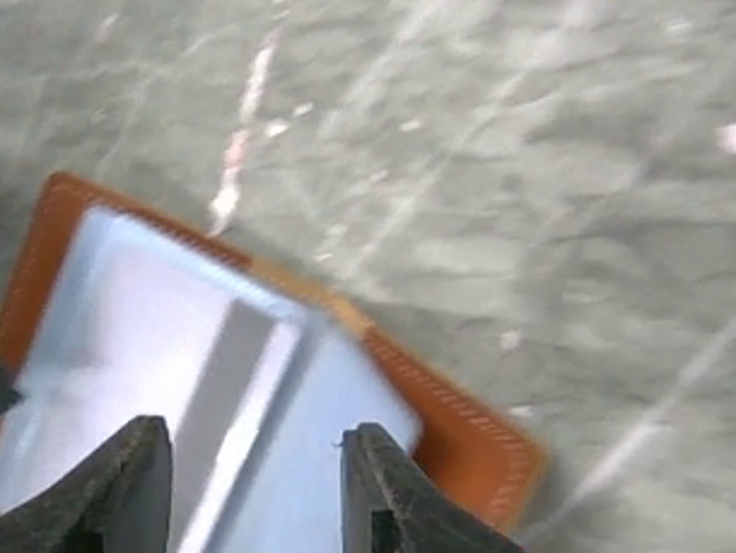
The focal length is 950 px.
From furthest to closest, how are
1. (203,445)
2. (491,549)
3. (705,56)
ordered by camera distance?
(203,445) → (705,56) → (491,549)

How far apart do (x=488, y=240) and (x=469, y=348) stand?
0.027m

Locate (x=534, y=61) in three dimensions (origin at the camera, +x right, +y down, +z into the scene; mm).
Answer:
(39, -51, 232)

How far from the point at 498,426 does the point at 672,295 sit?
1.97 inches

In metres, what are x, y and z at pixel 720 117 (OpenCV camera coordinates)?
(0.078, -0.035, 0.221)

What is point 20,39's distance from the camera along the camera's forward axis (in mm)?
272

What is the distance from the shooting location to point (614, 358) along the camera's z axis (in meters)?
0.229

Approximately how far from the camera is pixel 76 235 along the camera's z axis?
247 mm

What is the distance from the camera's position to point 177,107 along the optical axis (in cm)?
25.8

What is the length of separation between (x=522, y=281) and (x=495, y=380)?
0.025 metres

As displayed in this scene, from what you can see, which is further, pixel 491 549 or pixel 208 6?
pixel 208 6

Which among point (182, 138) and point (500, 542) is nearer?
point (500, 542)

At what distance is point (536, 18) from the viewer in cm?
23.1

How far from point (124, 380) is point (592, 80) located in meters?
0.138

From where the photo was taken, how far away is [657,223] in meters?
0.225

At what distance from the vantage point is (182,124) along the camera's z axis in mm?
258

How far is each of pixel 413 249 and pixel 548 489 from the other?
0.068 metres

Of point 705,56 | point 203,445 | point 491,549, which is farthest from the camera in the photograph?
point 203,445

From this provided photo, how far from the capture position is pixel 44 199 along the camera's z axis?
0.811 ft

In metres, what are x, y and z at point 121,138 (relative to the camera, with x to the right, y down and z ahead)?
(-0.069, -0.038, 0.264)

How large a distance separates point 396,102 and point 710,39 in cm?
7.3

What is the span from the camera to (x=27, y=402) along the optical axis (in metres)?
0.254

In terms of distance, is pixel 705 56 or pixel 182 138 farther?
pixel 182 138
